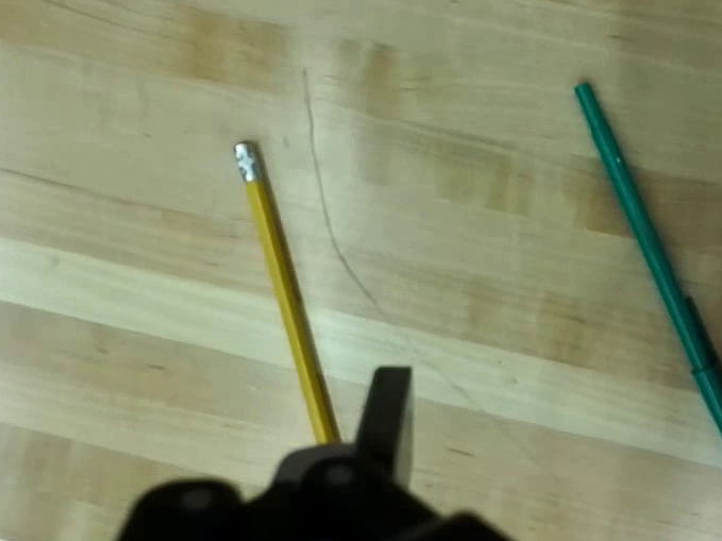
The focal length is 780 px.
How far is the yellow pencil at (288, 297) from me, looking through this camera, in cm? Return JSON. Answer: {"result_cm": 32}
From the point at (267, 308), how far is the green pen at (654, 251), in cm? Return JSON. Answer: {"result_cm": 15}
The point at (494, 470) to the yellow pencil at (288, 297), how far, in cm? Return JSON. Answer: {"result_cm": 11}
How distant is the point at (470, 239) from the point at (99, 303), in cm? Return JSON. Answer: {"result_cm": 16}
